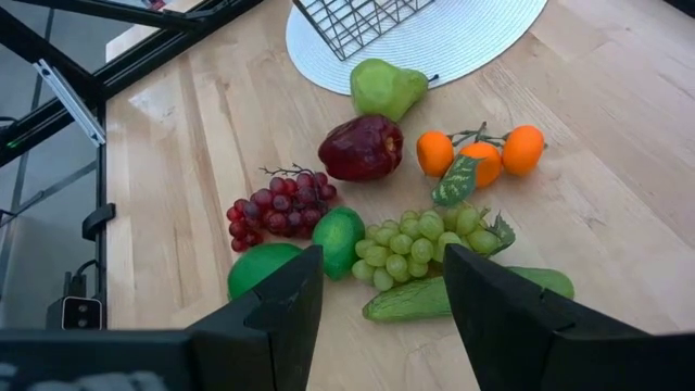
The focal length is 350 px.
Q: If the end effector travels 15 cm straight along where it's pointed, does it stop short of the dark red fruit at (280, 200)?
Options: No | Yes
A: Yes
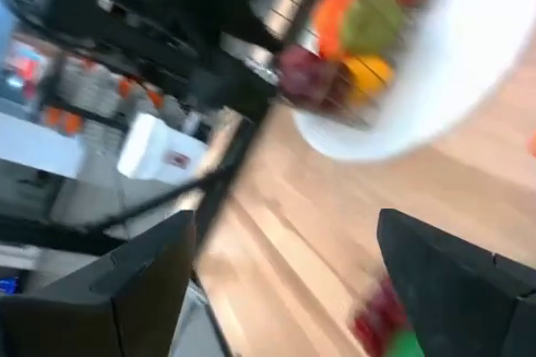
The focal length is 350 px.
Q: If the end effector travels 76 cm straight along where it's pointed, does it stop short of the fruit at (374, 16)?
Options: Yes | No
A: No
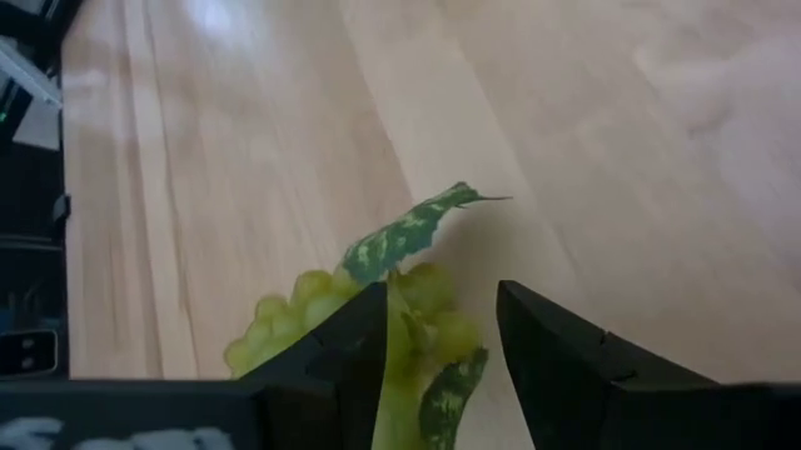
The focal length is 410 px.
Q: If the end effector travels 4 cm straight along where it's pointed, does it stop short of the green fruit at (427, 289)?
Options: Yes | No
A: No
